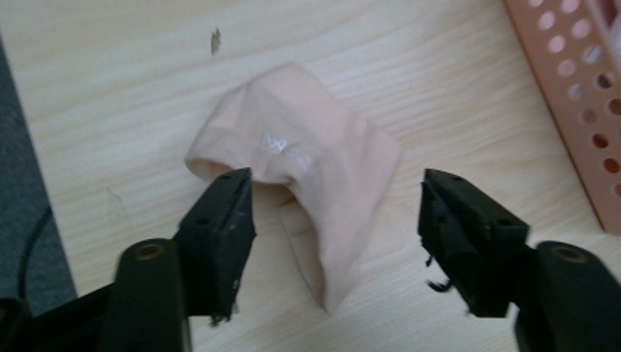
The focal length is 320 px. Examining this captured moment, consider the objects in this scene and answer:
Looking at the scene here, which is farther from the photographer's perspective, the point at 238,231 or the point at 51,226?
the point at 51,226

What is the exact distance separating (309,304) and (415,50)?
0.540 ft

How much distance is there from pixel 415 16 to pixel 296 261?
168mm

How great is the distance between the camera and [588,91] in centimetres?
17.2

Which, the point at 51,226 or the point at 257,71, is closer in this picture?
the point at 257,71

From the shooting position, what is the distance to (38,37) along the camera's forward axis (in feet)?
0.583

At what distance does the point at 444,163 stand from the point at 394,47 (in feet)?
0.256

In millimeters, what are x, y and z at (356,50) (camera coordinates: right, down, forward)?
(29, -77, 194)

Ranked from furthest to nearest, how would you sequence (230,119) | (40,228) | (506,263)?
(40,228), (230,119), (506,263)

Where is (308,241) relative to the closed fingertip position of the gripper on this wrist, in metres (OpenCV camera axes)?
(-0.011, 0.030, 0.065)

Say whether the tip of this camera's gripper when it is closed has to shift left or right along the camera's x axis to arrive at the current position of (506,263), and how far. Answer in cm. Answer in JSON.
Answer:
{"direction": "right", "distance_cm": 3.4}

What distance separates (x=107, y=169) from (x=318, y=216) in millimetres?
118

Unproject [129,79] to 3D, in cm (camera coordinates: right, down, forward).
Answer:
(-10.2, -5.4, 18.0)

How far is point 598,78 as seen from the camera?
0.543 feet

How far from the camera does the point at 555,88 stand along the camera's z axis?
0.190m

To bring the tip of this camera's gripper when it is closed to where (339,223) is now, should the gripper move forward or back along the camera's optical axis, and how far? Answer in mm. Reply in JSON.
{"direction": "forward", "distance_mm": 52}

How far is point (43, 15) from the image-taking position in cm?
17.9

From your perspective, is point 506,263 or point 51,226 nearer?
point 506,263

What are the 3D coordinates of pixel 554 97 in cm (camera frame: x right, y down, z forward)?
(15.0, -4.8, 19.2)

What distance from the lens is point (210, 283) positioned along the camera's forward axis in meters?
0.071

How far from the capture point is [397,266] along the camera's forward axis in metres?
0.181

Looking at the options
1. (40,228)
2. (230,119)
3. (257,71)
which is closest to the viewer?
(230,119)

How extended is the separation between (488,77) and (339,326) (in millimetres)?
177

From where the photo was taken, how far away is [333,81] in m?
0.191

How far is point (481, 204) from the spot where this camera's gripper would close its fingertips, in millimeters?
47

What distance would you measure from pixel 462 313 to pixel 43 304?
0.919m

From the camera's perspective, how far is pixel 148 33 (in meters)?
0.184
